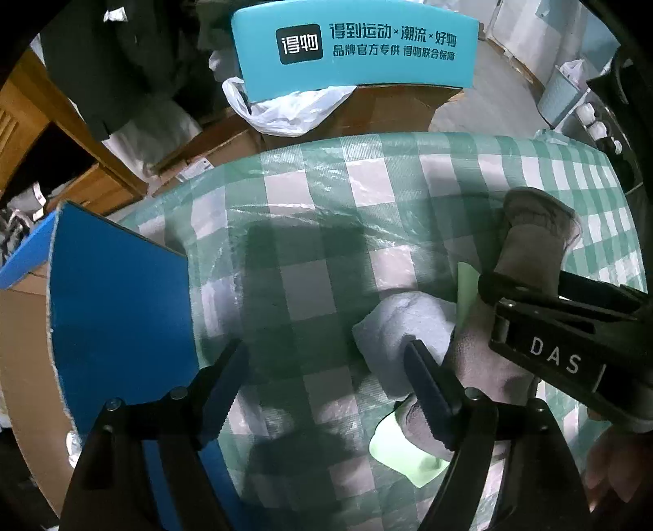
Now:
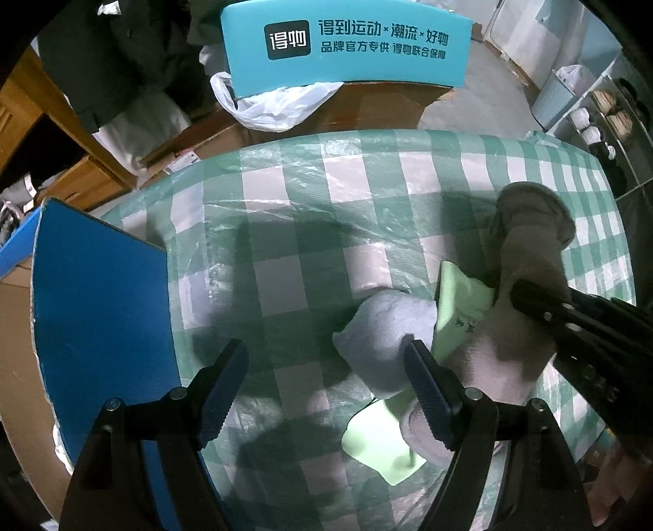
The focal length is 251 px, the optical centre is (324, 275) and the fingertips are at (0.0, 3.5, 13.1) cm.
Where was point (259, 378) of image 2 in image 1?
[286, 384]
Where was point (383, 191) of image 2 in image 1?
[406, 194]
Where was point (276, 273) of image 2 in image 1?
[304, 277]
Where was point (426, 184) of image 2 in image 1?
[446, 185]
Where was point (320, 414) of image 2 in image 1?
[349, 419]
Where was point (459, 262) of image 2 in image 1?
[480, 263]
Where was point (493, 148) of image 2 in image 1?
[508, 149]
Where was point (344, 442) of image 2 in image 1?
[371, 445]
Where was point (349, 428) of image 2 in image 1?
[377, 432]
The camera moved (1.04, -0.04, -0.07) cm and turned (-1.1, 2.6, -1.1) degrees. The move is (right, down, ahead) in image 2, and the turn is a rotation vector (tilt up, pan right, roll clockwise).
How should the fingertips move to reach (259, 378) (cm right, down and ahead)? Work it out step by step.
Match in image 1: (286, 384)
Lens distortion: too large to triangulate
Estimated depth ≈ 14.7 cm
Right of the camera ≈ -4.2 cm
Down from the camera ≈ 6.5 cm
Offset = (right, down, depth) − fingertips = (-4.2, 6.5, 14.7) − (0.0, 3.5, 13.1) = (-4.2, 3.0, 1.6) cm
Between the fingers? no
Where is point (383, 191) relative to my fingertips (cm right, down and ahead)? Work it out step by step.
Match in image 1: (406, 194)
Lens distortion: too large to triangulate
Estimated depth ≈ 17.5 cm
Right of the camera ≈ 4.4 cm
Down from the camera ≈ -6.2 cm
Offset = (right, down, depth) − fingertips = (4.4, -6.2, 17.5) − (0.0, 3.5, 13.1) = (4.4, -9.7, 4.4) cm
Between the fingers? no
